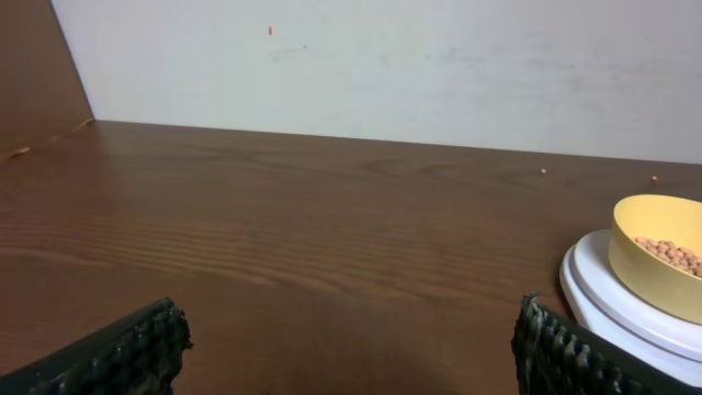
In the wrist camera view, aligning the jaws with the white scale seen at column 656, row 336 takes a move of 218 millimeters to the right and 127 millimeters down.
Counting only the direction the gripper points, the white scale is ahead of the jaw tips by 113 millimeters.
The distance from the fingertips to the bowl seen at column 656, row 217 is 347 millimeters.
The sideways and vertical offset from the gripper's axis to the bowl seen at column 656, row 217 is 269 millimeters to the right and 81 millimeters down.
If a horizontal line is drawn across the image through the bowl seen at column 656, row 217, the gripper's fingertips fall below it.
